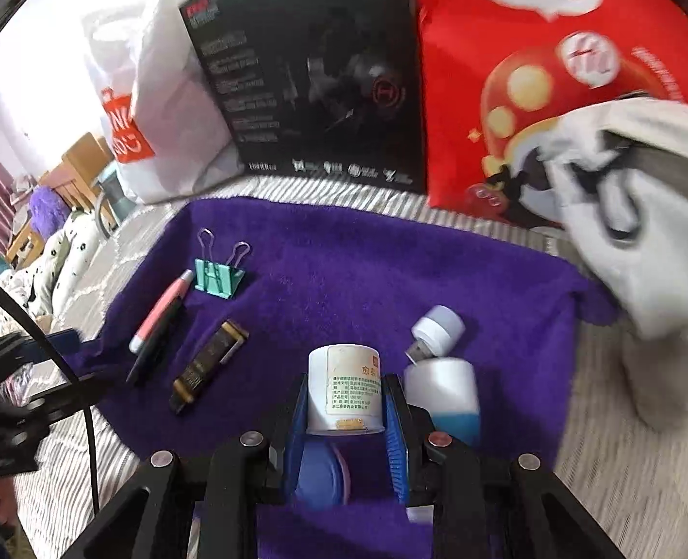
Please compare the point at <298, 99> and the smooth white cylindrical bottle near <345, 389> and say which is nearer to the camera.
the smooth white cylindrical bottle near <345, 389>
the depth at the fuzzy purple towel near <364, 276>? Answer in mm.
208 mm
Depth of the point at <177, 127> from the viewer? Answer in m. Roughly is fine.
0.26 m
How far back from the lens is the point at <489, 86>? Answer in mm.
137 mm
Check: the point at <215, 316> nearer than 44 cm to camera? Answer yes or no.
yes
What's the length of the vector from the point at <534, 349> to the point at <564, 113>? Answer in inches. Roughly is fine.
6 in
